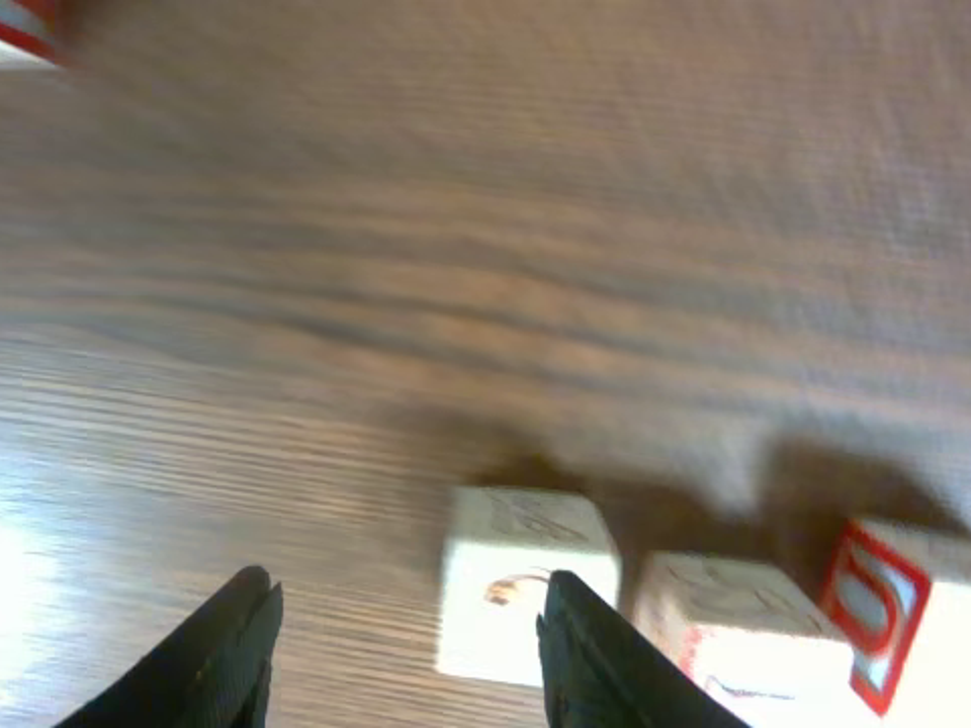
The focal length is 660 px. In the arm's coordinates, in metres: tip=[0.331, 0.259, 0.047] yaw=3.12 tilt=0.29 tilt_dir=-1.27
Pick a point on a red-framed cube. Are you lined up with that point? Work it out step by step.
Red-framed cube: at (876, 593)
Spot straight below the gripper: (429, 475)
Error right in the image ≈ 0.091 m
Error up in the image ≈ -0.016 m
Image right, in the arm's axes = (cos(yaw), sin(yaw)) = (cos(3.12), sin(3.12)) = (-1.000, 0.022)
Image up, in the arm's axes = (-sin(yaw), cos(yaw)) = (-0.022, -1.000)
Move = error right × image right + error up × image up = 0.091 × (-1.000, 0.022) + (-0.016) × (-0.022, -1.000) = (-0.091, 0.018) m
Goal = tip + move = (0.331, 0.259) + (-0.091, 0.018) = (0.240, 0.277) m
Distance to move = √((-0.091)² + 0.018²) = 0.093 m
Lined up (within 0.02 m)? 0.093 ≥ 0.02, so no
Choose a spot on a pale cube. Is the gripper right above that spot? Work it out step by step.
Pale cube: at (516, 573)
Spot straight below the gripper: (429, 475)
Error right in the image ≈ 0.019 m
Error up in the image ≈ -0.010 m
Image right, in the arm's axes = (cos(yaw), sin(yaw)) = (cos(3.12), sin(3.12)) = (-1.000, 0.022)
Image up, in the arm's axes = (-sin(yaw), cos(yaw)) = (-0.022, -1.000)
Move = error right × image right + error up × image up = 0.019 × (-1.000, 0.022) + (-0.010) × (-0.022, -1.000) = (-0.019, 0.010) m
Goal = tip + move = (0.331, 0.259) + (-0.019, 0.010) = (0.312, 0.269) m
Distance to move = √((-0.019)² + 0.010²) = 0.021 m
Lined up (within 0.02 m)? 0.021 ≥ 0.02, so no
